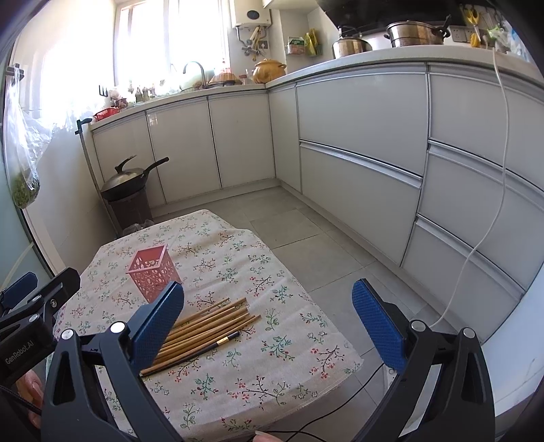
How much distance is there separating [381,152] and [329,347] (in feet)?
1.95

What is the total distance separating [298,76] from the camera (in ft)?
2.70

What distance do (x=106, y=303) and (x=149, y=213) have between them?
87.7 centimetres

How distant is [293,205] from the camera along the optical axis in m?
1.33

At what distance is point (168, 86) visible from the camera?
1408 millimetres

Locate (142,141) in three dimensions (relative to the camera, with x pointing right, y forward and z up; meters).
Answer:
(-0.801, 1.084, 0.527)

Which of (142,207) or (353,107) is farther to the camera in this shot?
(142,207)

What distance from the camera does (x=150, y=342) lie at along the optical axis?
2.69 inches

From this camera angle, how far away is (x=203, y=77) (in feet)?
4.37

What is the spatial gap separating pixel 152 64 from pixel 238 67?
2.674 ft

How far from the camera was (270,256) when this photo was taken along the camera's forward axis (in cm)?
49.0

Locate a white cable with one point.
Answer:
[504,175]

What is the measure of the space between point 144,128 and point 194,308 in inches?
47.72

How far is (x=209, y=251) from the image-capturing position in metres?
0.53

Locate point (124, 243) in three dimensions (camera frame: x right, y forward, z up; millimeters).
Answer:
(-484, 581, -62)

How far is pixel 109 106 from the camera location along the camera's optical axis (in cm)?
118.5

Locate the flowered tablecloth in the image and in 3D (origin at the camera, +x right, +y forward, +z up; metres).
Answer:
[289,343], at (0.033, 0.292, -0.188)

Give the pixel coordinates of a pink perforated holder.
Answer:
(153, 274)

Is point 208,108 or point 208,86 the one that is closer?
point 208,108

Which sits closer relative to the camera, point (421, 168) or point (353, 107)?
point (421, 168)
